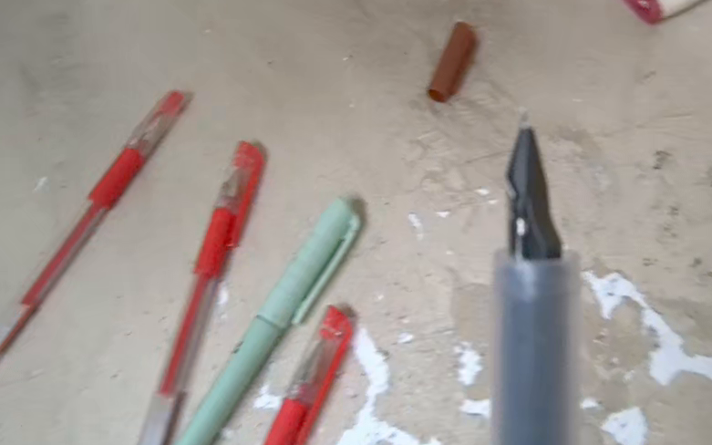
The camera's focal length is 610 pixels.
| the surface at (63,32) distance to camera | 16.7 inches. |
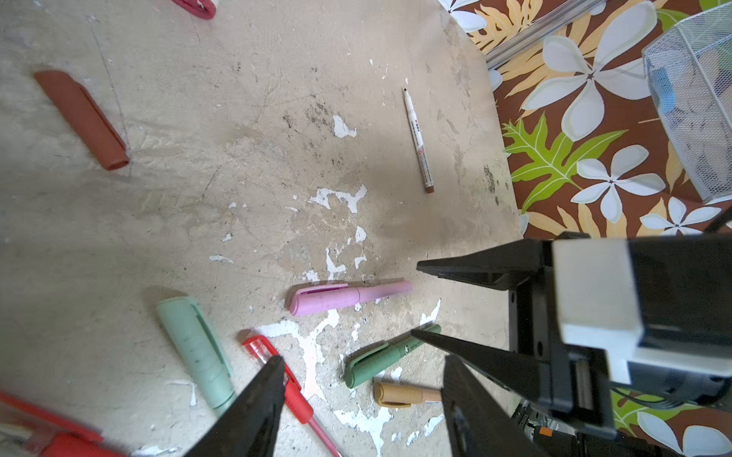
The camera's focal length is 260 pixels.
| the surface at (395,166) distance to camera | 11.7 inches. |
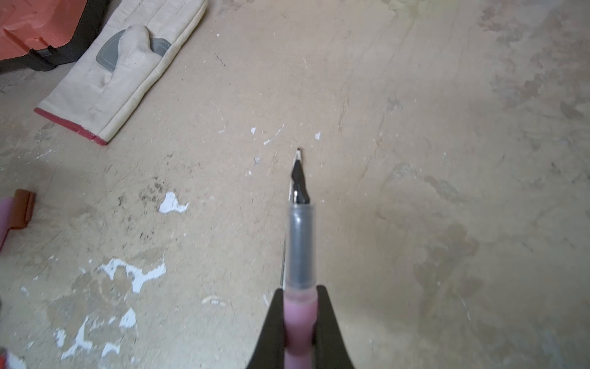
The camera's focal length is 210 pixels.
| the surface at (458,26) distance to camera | 9.6 inches. |
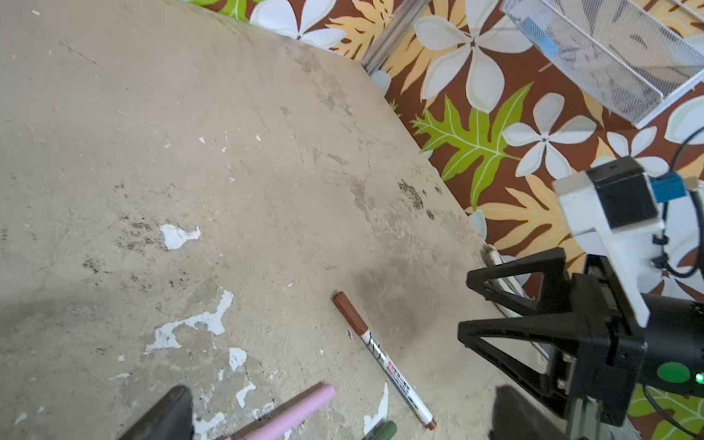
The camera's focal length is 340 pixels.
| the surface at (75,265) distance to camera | 8.2 inches. |
